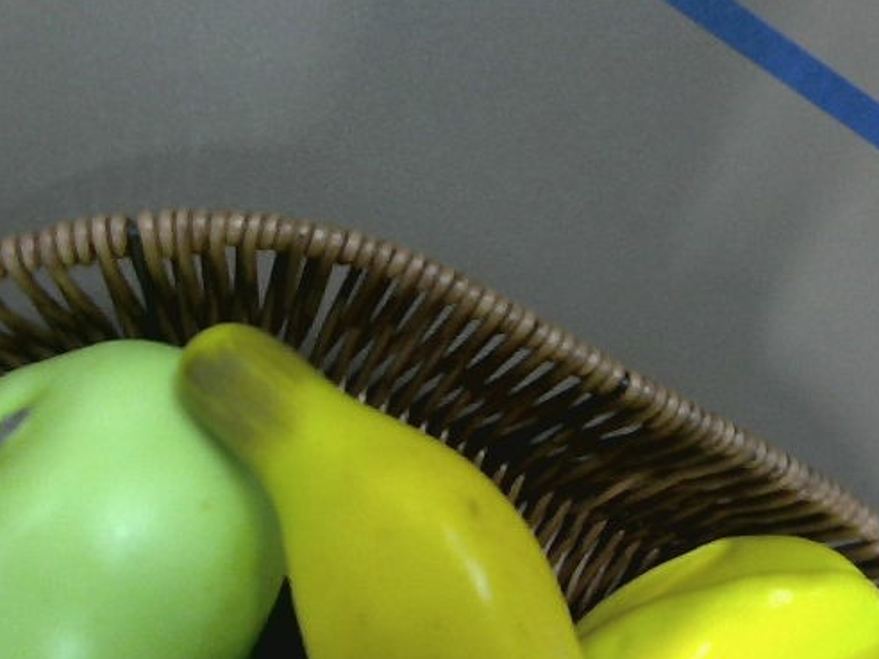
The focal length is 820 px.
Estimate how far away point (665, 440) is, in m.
0.179
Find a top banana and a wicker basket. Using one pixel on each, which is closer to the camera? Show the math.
Top banana: pixel (431, 609), depth ≈ 10.7 cm
Wicker basket: pixel (622, 472), depth ≈ 19.5 cm
Depths: 10.7 < 19.5
Answer: top banana
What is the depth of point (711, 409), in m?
0.223
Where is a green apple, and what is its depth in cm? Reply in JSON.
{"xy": [74, 558], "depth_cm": 12.5}
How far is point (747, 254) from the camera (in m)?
0.219
